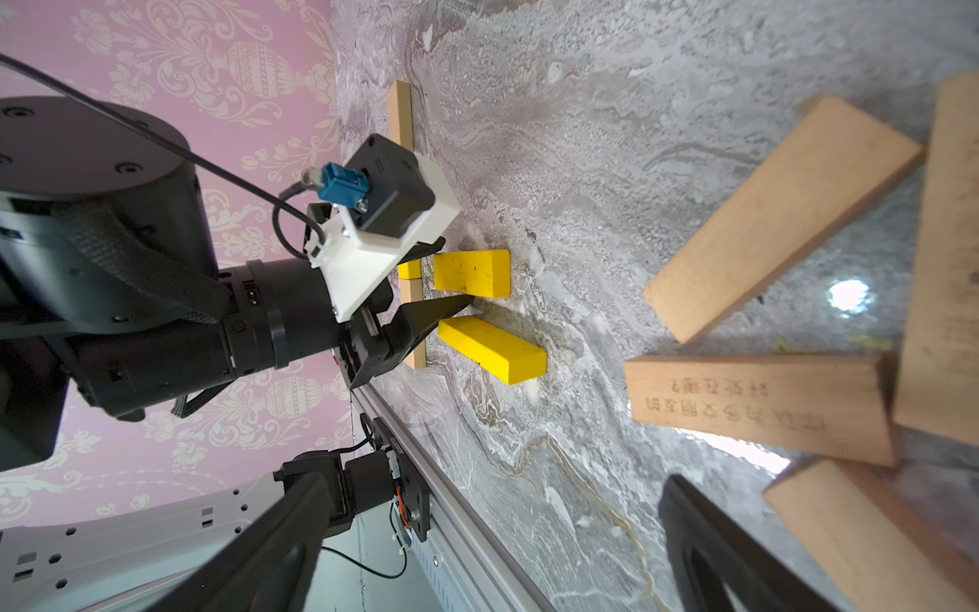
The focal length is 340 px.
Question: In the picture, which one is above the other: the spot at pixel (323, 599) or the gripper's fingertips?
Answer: The gripper's fingertips.

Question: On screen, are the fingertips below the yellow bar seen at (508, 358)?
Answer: Yes.

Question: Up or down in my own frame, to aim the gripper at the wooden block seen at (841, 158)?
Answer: Up.

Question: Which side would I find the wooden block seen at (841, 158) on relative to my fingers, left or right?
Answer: Right.

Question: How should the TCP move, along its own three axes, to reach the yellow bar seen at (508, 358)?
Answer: Right 1.0 centimetres, down 2.8 centimetres and forward 10.1 centimetres.

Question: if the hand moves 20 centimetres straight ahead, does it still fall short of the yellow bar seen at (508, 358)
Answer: No.

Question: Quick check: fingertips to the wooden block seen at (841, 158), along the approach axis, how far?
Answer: Roughly 3.3 centimetres.

